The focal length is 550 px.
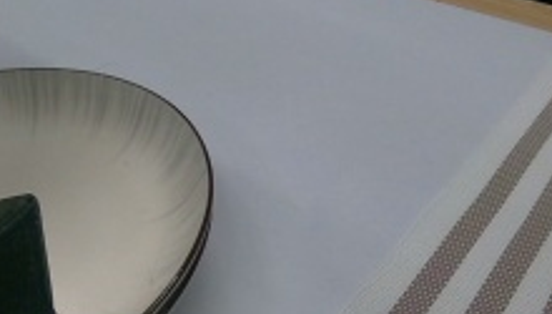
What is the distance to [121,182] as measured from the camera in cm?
23.4

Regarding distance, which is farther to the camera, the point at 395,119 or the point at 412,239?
the point at 395,119

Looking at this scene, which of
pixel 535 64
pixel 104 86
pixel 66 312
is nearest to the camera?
pixel 66 312

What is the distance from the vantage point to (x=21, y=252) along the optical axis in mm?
80

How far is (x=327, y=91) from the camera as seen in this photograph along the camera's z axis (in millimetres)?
321

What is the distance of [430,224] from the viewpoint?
237mm

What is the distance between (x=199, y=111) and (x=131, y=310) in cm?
14.5

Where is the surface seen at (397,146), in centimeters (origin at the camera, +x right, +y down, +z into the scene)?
(6.2, -0.5, 28.0)

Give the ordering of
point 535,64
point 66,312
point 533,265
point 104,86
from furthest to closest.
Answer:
point 535,64 > point 104,86 > point 533,265 > point 66,312

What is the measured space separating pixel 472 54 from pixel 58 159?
0.845ft

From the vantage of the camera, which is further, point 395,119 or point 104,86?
point 395,119

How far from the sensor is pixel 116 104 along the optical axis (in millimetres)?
250

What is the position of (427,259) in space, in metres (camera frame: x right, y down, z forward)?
(0.062, 0.042, 0.220)

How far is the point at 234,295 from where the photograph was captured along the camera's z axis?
8.16 inches

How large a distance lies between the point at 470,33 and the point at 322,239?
0.721ft

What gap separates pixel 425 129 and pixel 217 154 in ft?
0.363

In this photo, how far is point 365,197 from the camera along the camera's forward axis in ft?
0.822

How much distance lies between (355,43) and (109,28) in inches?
6.62

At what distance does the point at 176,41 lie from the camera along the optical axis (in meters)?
0.369

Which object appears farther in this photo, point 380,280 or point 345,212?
point 345,212

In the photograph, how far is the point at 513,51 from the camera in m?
0.359

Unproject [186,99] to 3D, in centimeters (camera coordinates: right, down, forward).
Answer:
(-5.1, -3.2, 31.4)
